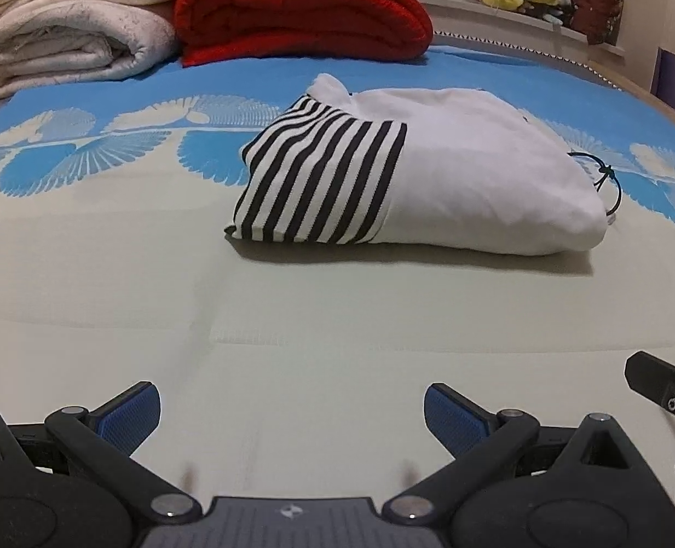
The surface at x=582, y=189 is at a depth of 0.320 metres.
The surface at x=454, y=298 lies at roughly 0.292 metres from the camera.
Between the surface at x=230, y=17 and the surface at x=404, y=142, the one that comes first in depth is the surface at x=404, y=142.
The camera sees the surface at x=10, y=128 at a depth of 0.558 metres.
